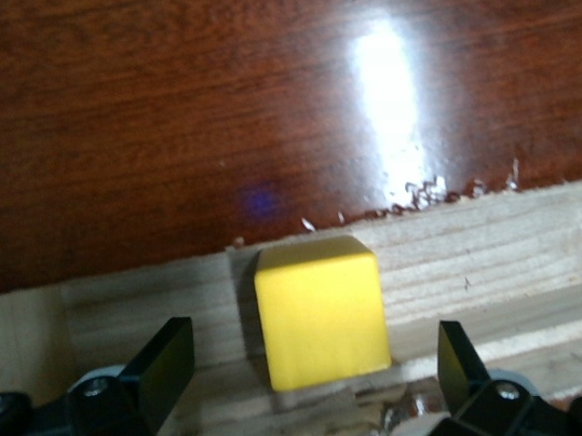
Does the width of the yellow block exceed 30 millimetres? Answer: Yes
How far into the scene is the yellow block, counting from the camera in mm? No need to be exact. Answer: 167 millimetres
